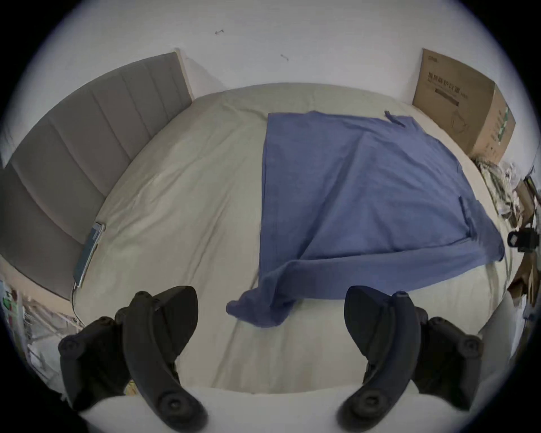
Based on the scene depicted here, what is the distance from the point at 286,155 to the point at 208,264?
23.0cm

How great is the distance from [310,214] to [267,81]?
0.933 metres

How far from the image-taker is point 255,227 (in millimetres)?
210

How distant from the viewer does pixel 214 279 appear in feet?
0.579

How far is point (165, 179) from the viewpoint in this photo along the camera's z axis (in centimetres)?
29.3

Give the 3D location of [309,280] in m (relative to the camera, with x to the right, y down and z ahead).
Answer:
(0.040, 0.065, 0.154)

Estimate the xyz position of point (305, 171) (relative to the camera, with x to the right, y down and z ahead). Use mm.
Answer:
(59, -78, 261)

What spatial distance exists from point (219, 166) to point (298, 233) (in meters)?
0.201

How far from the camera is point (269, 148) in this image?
1.000 ft

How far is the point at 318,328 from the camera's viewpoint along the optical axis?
5.44 inches

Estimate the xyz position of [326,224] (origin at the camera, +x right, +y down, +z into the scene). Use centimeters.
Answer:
(7.3, 0.9, 20.1)

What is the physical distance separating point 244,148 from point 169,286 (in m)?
0.288

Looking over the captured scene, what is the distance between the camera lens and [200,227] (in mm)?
218

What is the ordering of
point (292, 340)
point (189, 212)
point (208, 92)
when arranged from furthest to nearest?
point (208, 92) → point (189, 212) → point (292, 340)

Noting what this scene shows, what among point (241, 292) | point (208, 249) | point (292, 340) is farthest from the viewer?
point (208, 249)

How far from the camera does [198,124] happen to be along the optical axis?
1.444 feet

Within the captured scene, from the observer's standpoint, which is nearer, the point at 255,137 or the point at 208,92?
the point at 255,137

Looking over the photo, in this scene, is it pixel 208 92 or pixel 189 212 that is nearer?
pixel 189 212

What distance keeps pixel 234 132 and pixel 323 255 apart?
1.159ft

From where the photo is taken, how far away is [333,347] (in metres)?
0.123

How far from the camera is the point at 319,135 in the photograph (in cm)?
32.5

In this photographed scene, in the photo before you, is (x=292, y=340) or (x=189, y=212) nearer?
(x=292, y=340)

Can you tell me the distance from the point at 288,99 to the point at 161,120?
54.4 cm
